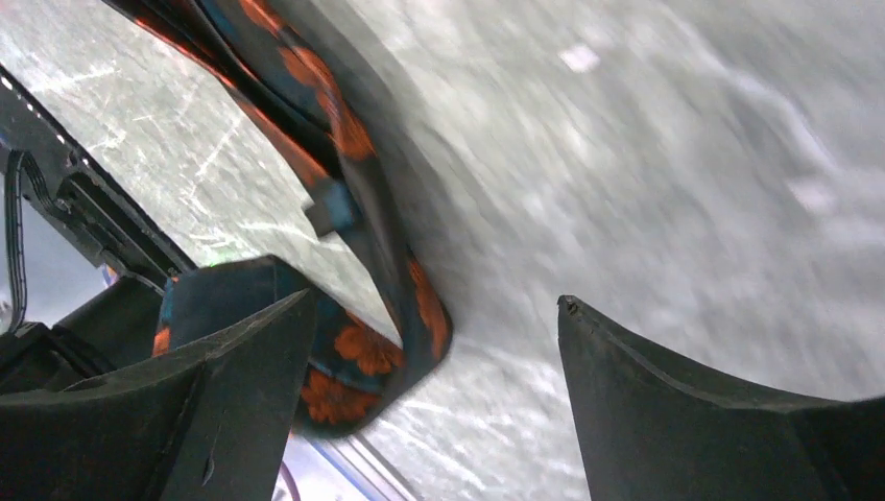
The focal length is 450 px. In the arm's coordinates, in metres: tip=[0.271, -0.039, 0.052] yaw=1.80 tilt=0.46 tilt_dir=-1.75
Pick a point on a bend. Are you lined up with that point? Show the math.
Bend: pixel (417, 324)
Spot straight below the gripper: (483, 229)
Error right in the picture ≈ -0.020 m
Error up in the picture ≈ -0.041 m
Picture right, in the arm's axes = (cos(yaw), sin(yaw)) = (cos(1.80), sin(1.80)) = (-0.227, 0.974)
Picture up, in the arm's axes = (-sin(yaw), cos(yaw)) = (-0.974, -0.227)
Move = error right × picture right + error up × picture up = -0.020 × (-0.227, 0.974) + (-0.041) × (-0.974, -0.227) = (0.044, -0.010) m
Target = tip + move = (0.271, -0.039) + (0.044, -0.010) = (0.315, -0.049) m
Distance to move = √(0.044² + (-0.010)²) = 0.045 m
Lined up (within 0.02 m)? 0.045 ≥ 0.02, so no
